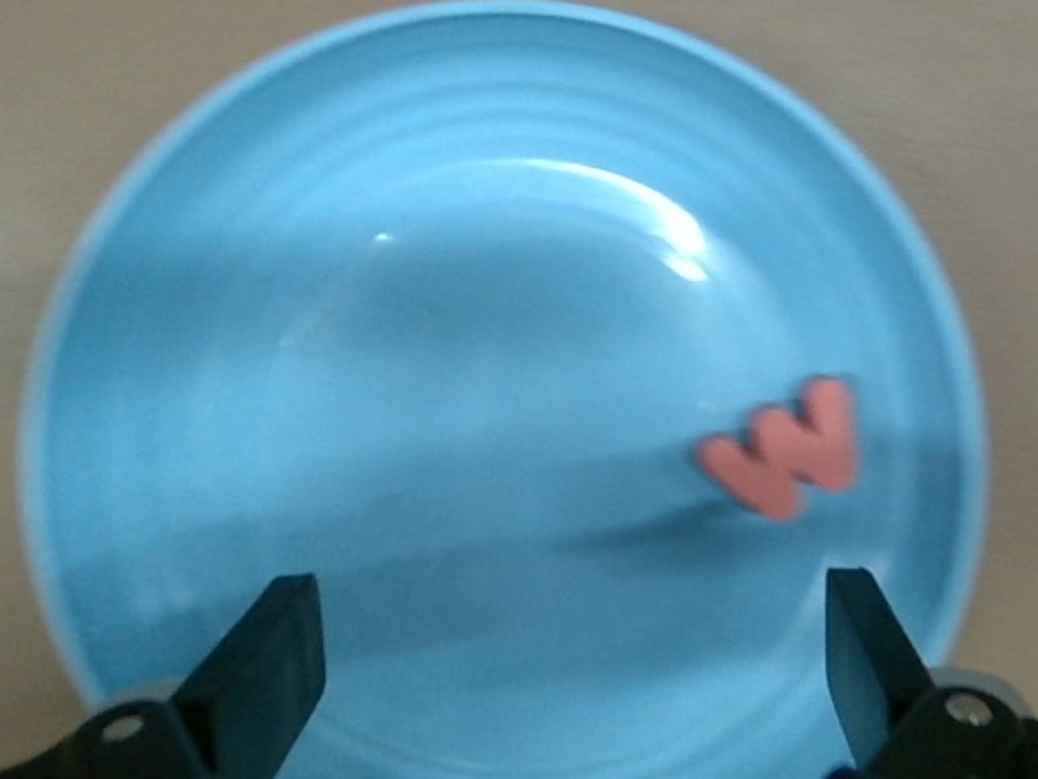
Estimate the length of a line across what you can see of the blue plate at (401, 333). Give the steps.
True span ≈ 19.4 cm
Edge pixels: (27, 399), (979, 399)
Span in pixels = 979 - 27 = 952 px
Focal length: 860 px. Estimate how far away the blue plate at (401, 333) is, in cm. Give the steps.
Depth = focal length × true span / span in pixels = 860 × 19.4 / 952 = 17.5 cm
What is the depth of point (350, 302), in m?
0.189
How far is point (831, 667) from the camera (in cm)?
14.3
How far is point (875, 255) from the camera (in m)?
0.181
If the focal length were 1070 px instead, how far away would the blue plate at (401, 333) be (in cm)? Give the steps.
Depth = focal length × true span / span in pixels = 1070 × 19.4 / 952 = 21.8 cm
